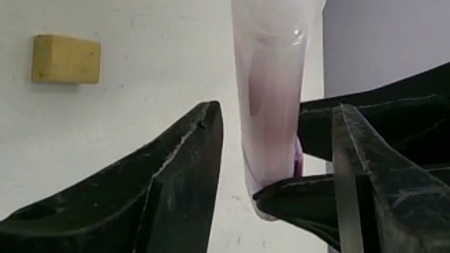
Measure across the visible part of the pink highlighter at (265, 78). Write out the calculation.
Physical size ~ 1.8 cm
Opposite edges: (237, 80), (302, 77)
Apparent size = sqrt((302 - 237)**2 + (80 - 77)**2) = 65 px
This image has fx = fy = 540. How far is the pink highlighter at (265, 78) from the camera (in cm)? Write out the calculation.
Depth = focal length * physical size / apparent size = 540 * 1.8 / 65 = 15.0 cm
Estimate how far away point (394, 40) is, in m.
0.693
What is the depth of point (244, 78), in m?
0.150
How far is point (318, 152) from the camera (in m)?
0.208
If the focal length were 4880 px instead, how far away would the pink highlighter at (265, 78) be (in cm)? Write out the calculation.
Depth = focal length * physical size / apparent size = 4880 * 1.8 / 65 = 135.1 cm
